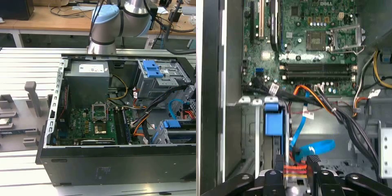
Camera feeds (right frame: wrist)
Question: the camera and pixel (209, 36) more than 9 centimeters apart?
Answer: Yep.

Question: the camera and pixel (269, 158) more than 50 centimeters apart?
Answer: Nope.

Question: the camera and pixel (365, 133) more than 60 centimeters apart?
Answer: Nope.

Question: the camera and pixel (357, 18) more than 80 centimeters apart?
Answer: Nope.

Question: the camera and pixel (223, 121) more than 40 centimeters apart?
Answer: Nope.

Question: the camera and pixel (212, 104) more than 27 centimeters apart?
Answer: Nope.

